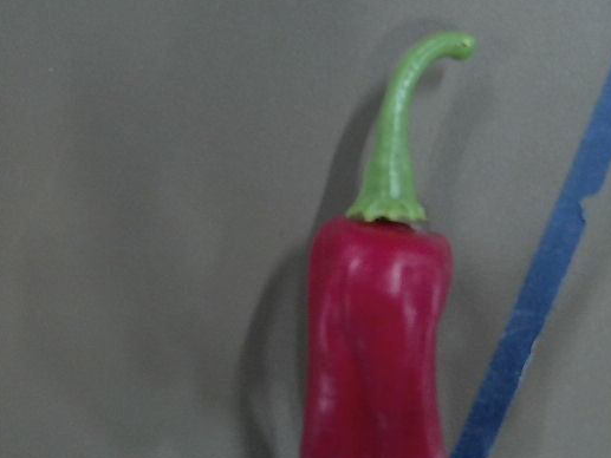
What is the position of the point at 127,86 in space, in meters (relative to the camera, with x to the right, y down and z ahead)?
(-0.049, -0.039, 0.153)

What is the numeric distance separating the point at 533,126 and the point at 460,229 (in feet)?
0.11

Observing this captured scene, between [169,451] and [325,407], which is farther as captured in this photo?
[169,451]

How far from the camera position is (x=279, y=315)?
6.06 inches

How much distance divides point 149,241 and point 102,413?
52 mm

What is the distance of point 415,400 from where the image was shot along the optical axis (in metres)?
0.12

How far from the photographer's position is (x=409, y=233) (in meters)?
0.12

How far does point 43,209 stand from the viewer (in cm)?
15.8

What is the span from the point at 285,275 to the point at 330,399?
42 millimetres

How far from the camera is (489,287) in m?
0.15

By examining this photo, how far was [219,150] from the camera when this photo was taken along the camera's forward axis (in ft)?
0.50

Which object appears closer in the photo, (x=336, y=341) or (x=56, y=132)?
(x=336, y=341)

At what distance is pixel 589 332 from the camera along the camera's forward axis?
0.480 ft

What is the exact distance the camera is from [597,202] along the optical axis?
0.472ft

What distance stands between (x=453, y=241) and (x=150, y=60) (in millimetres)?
97

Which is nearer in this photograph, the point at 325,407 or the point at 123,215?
the point at 325,407

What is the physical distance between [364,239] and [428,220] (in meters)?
0.04

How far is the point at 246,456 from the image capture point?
158mm

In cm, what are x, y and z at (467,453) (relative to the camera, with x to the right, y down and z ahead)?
(4.5, 6.3, 15.2)

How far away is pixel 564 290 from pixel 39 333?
0.15 meters

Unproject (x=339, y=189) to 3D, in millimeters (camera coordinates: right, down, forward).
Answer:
(9, -11, 150)
